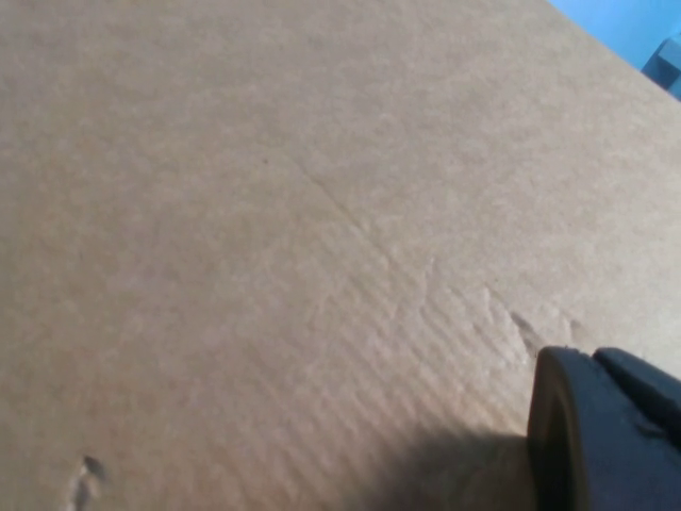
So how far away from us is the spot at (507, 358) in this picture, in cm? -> 13.3 cm
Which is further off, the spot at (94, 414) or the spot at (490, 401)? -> The spot at (490, 401)
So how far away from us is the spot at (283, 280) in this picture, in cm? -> 12.8 cm
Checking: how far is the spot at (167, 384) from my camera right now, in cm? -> 10.9 cm
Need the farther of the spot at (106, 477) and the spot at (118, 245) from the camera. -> The spot at (118, 245)
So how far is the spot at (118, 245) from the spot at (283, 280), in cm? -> 3.2 cm
